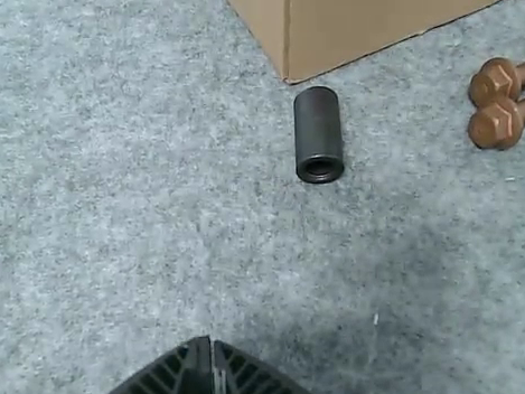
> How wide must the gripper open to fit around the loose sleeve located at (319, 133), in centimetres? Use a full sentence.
The real-world width of the loose sleeve located at (319, 133) is close to 1.8 centimetres.
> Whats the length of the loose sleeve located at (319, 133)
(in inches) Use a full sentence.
The real-world length of the loose sleeve located at (319, 133) comes to approximately 1.5 inches.
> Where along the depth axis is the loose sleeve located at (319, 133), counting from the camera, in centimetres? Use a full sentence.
The loose sleeve located at (319, 133) sits 19.1 centimetres from the camera.
